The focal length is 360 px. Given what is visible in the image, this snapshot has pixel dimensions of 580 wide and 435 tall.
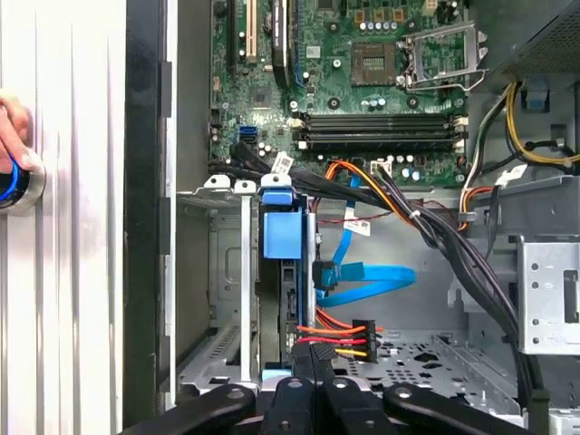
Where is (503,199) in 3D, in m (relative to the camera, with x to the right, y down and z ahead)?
(0.164, -0.016, 0.272)

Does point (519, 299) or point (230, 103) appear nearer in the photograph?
point (519, 299)

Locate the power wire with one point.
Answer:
(340, 341)

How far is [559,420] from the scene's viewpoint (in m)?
0.20

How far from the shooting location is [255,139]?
0.34 metres

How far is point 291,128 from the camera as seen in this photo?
1.126 feet

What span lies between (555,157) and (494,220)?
0.14 metres

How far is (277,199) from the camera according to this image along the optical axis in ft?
0.66

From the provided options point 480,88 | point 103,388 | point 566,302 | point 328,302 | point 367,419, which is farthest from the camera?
point 103,388

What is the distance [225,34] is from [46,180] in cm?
24.3

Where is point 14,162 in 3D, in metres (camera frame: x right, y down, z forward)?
(-0.270, -0.058, 0.351)

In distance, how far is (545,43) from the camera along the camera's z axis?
25.9 cm

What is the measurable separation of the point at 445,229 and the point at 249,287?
0.16 metres

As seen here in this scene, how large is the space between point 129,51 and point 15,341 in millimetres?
352

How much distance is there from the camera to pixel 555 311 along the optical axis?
0.19m

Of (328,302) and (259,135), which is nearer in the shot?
(328,302)

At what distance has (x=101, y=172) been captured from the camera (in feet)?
1.24

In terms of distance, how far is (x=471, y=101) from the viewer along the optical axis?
0.35 metres
